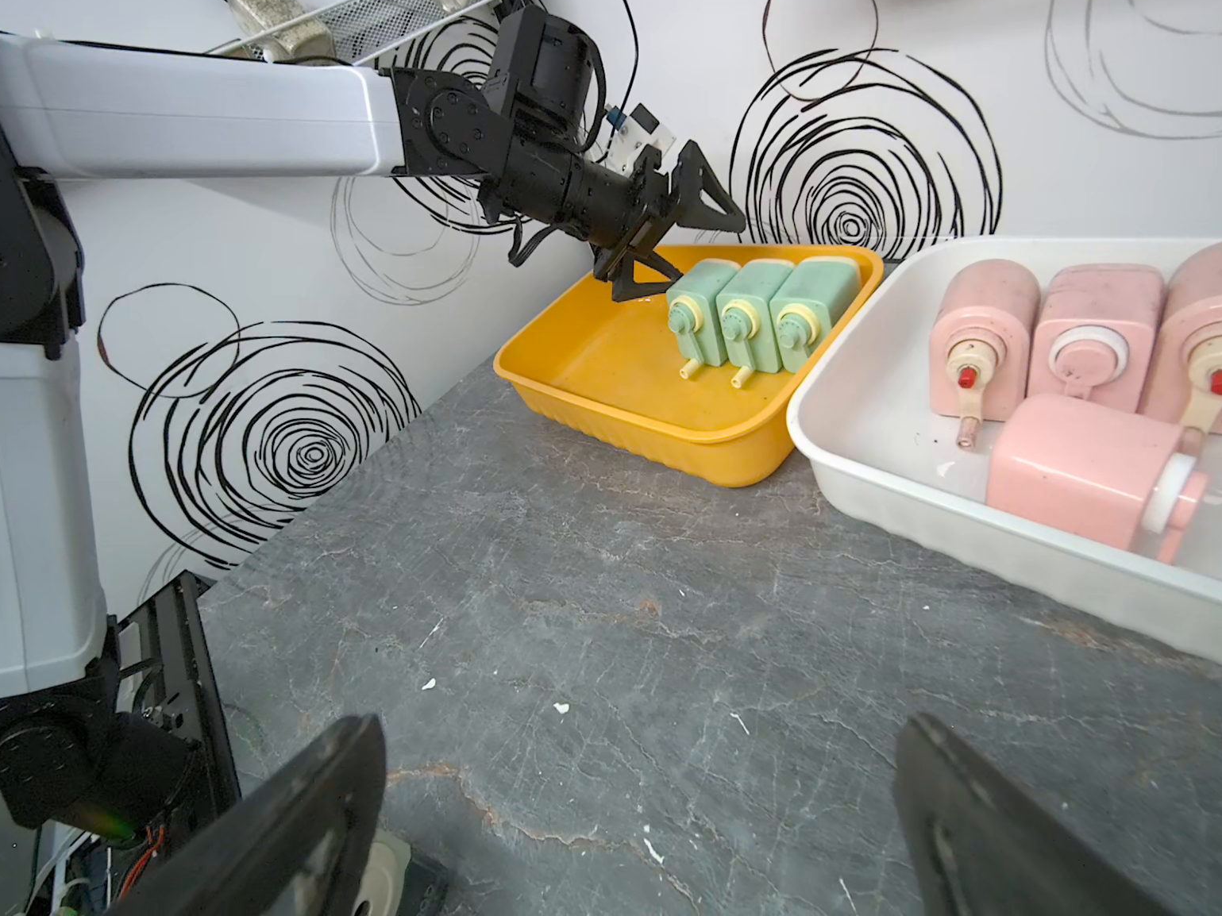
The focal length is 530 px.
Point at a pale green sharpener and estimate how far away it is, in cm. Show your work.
Position in the image: (819, 292)
Endpoints: (778, 345), (844, 257)
Apparent span = √((844 − 778)² + (345 − 257)²) = 110 px
Physical span ≈ 8.6 cm
Distance = focal length × physical span / apparent span = 530 × 8.6 / 110 = 41.4 cm
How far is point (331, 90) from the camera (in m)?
0.315
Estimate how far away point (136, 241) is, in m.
0.551
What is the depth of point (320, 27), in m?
0.529
